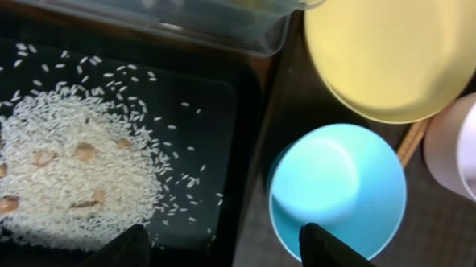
To center the black tray at (209, 81) on the gripper's axis, what sideways and vertical motion is required? Answer: You'd go 1.2 centimeters to the left and 2.0 centimeters up.
State whether the light blue bowl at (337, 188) appears left or right of the gripper. Answer: Going by the photo, right.
Please estimate how far the light blue bowl lies ahead of the gripper tips along its pointing axis. Answer: About 14.3 centimeters.
How far ahead, along the approach direction, is the black tray at (209, 81) from the gripper fingers? Answer: Roughly 16.7 centimeters ahead of the tips.
